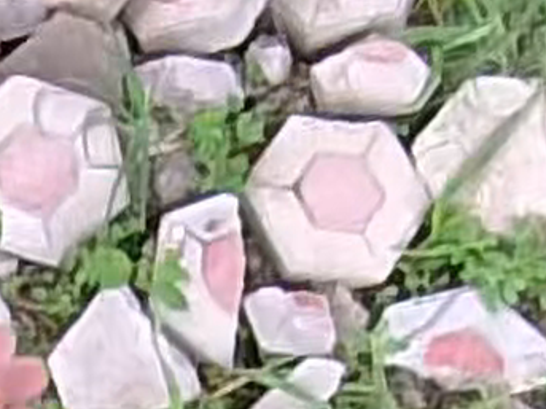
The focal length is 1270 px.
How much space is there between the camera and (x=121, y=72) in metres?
1.496

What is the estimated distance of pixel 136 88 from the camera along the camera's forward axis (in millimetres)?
1497

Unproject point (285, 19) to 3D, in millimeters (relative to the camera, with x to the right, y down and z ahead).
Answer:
(14, -225, 1590)

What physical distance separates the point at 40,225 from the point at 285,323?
0.984 ft

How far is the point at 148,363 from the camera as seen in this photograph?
4.491 feet

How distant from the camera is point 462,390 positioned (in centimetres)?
144.7

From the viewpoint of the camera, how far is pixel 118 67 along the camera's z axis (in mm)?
1495

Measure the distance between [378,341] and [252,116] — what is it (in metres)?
0.307

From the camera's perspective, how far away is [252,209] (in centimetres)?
148.7

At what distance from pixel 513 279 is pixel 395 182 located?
0.175m

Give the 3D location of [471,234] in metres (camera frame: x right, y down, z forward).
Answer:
(0.223, 0.035, 1.465)

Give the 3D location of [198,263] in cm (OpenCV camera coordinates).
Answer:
(-8.4, 6.6, 143.9)

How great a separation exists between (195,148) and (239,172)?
0.059 metres

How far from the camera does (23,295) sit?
143.4 centimetres

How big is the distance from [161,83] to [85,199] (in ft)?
0.572

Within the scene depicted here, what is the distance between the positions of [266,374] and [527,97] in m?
0.446

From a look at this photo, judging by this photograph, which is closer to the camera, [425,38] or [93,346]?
[93,346]

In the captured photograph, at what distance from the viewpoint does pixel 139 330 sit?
1384 millimetres

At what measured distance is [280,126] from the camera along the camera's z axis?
1.540 metres
